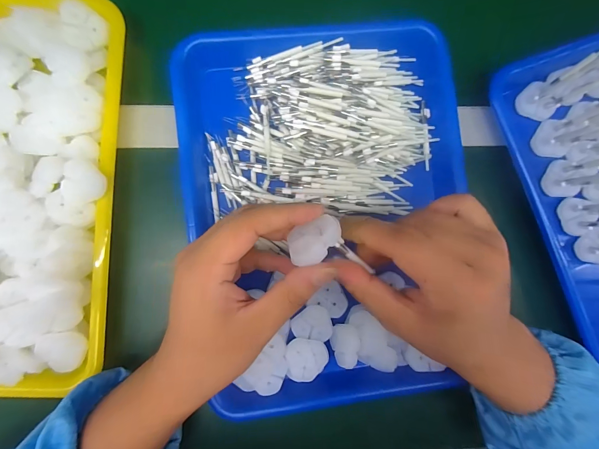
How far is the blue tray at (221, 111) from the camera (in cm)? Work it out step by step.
Edge pixels: (316, 27), (316, 409)
True size ~ 35.3 cm
Size in the image = 409 - 27 = 382 px
Focal length ~ 310 px
Distance from the camera = focal length * true size / size in the image = 310 * 35.3 / 382 = 28.6 cm
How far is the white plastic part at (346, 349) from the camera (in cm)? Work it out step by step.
Edge pixels: (345, 323), (345, 369)
True size ~ 3.9 cm
Size in the image = 369 - 323 = 46 px
Distance from the camera = focal length * true size / size in the image = 310 * 3.9 / 46 = 26.3 cm
